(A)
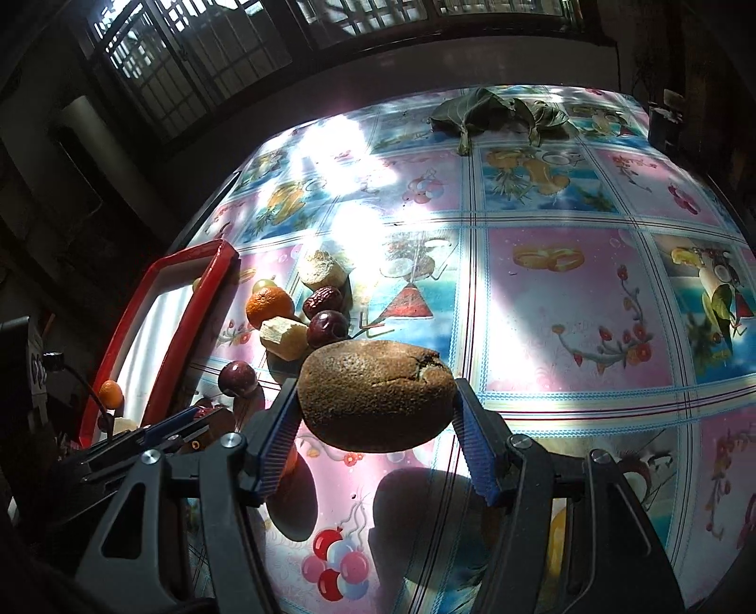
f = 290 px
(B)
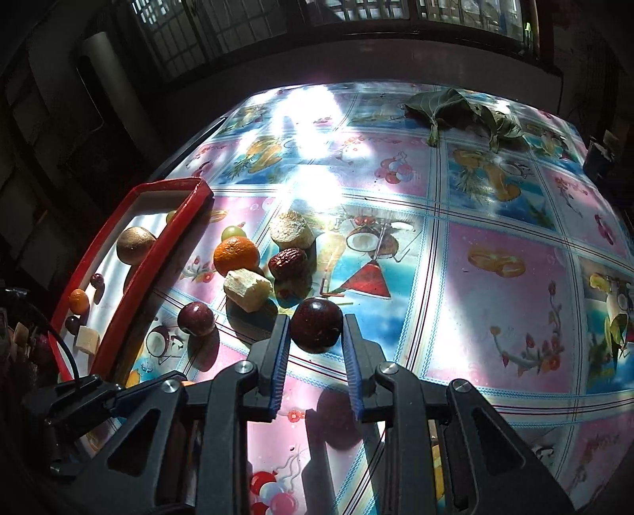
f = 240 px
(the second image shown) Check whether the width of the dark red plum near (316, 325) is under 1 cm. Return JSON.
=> {"result": false}
